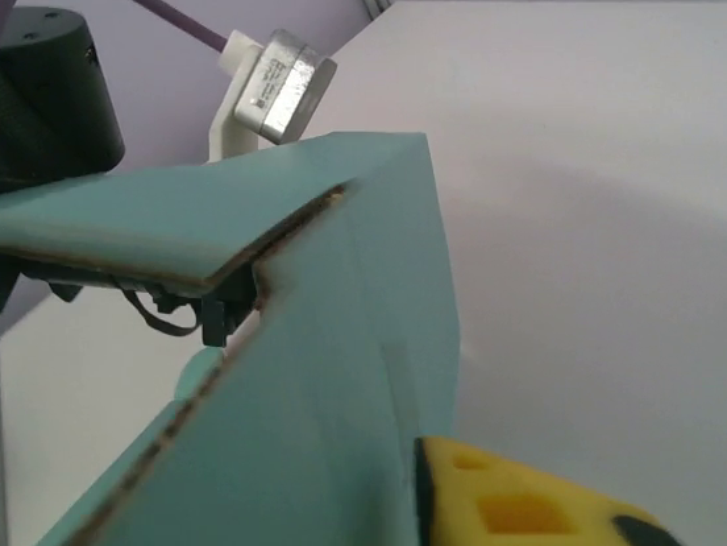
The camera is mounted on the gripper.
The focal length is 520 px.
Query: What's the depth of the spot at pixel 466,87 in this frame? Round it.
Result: ~0.52 meters
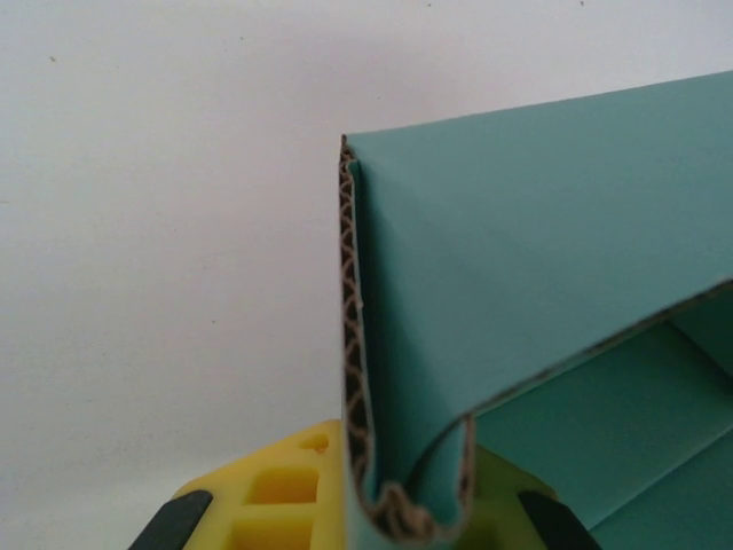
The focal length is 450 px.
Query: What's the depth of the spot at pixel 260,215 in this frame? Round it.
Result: ~0.19 meters
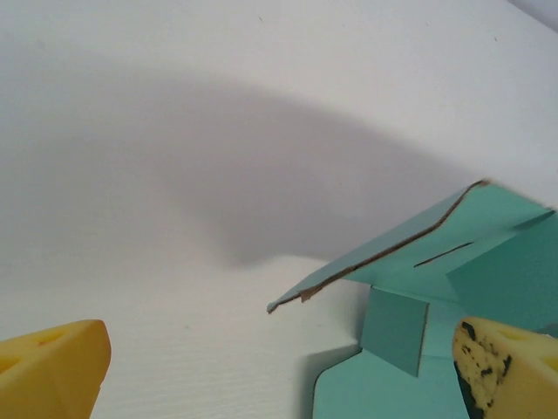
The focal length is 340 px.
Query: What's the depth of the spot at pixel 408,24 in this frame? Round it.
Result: ~0.32 meters
